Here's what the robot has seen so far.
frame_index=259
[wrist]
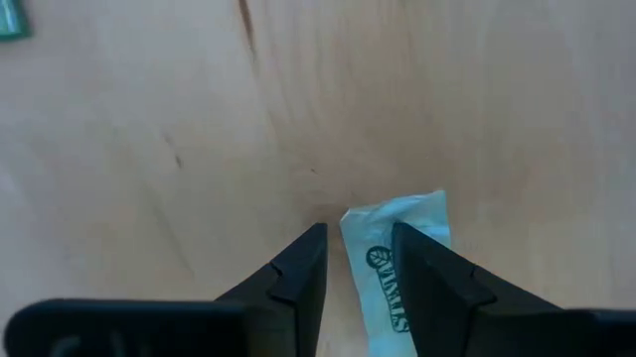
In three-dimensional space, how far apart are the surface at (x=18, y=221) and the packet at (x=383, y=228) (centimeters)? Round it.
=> About 12 cm.
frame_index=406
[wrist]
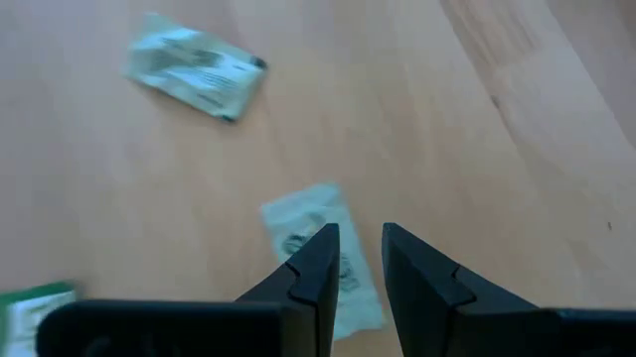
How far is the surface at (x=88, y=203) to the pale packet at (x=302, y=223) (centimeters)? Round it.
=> About 9 cm.
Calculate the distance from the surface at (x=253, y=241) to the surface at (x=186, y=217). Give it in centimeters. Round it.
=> About 3 cm.
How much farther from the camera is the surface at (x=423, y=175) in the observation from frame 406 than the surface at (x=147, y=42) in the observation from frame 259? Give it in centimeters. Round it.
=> 5 cm.
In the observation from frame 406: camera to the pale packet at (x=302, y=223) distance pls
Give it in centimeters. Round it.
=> About 13 cm.
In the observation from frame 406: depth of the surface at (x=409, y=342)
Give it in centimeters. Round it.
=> About 8 cm.
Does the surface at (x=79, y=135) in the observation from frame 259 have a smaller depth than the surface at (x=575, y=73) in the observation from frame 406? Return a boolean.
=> True
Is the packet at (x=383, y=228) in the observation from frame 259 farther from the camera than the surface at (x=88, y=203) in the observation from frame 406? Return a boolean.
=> False
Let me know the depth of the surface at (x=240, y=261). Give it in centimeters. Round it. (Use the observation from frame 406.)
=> About 13 cm.
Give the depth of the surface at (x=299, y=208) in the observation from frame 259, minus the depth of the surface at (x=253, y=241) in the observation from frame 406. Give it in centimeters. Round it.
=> -3 cm.
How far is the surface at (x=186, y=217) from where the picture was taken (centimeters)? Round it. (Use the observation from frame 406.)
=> About 13 cm.
